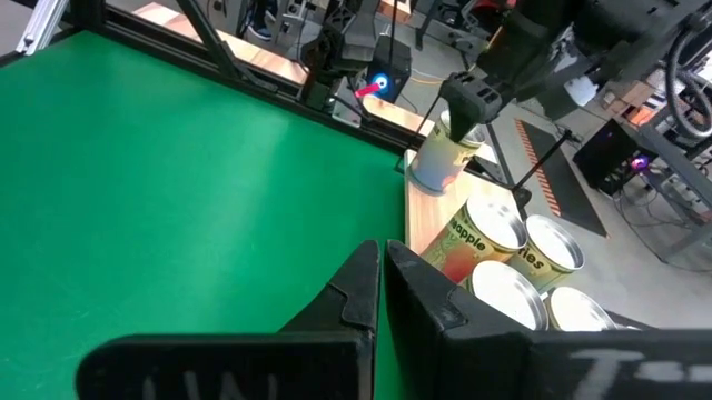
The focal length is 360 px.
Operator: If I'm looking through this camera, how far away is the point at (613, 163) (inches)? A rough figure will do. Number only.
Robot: 113
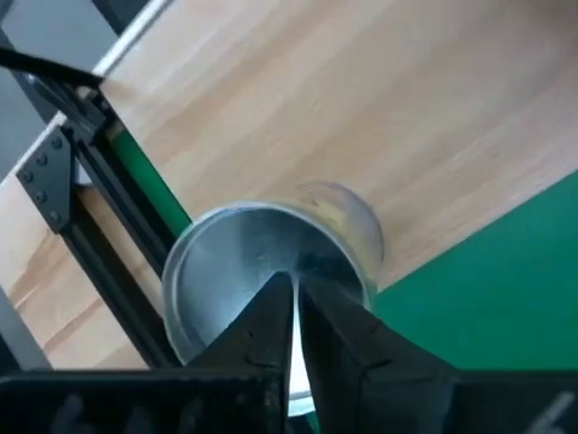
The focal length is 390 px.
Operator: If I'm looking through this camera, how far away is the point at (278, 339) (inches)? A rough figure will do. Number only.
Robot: 3
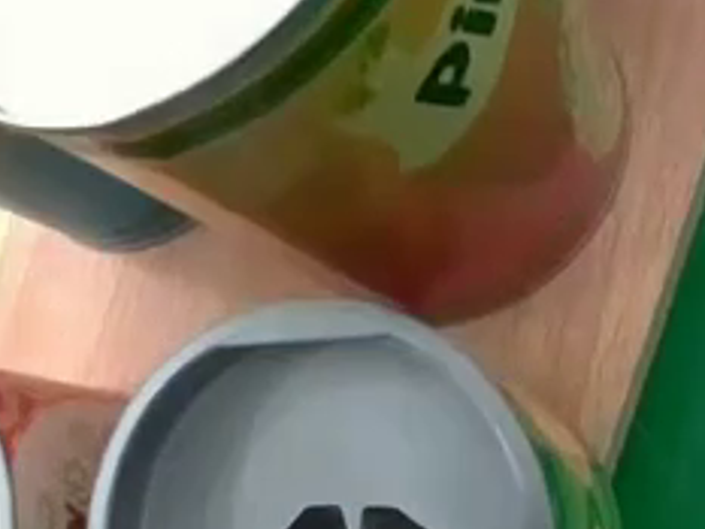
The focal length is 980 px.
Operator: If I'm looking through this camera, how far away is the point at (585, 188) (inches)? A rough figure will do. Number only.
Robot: 6
